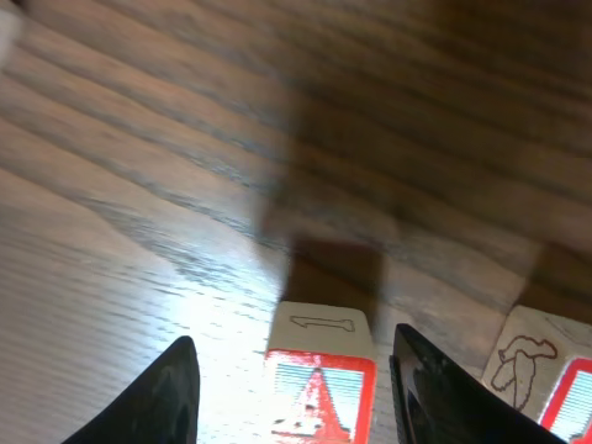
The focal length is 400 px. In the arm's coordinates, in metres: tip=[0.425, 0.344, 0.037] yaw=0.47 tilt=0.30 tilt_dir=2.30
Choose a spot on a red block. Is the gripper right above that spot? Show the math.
Red block: pixel (320, 389)
Going straight down, the gripper lands at: (287, 349)
Offset right in the picture ≈ 0.009 m
Offset up in the picture ≈ -0.011 m
Picture right, in the arm's axes = (cos(yaw), sin(yaw)) = (cos(0.47), sin(0.47)) = (0.892, 0.453)
Picture up, in the arm's axes = (-sin(yaw), cos(yaw)) = (-0.453, 0.892)
Move = offset right * picture right + offset up * picture up = 0.009 * (0.892, 0.453) + (-0.011) * (-0.453, 0.892) = (0.013, -0.006) m
Target = tip + move = (0.425, 0.344) + (0.013, -0.006) = (0.438, 0.338) m
Length of the move = sqrt(0.013^2 + (-0.006)^2) = 0.014 m
Lined up (within 0.02 m)? 0.014 < 0.02, so yes
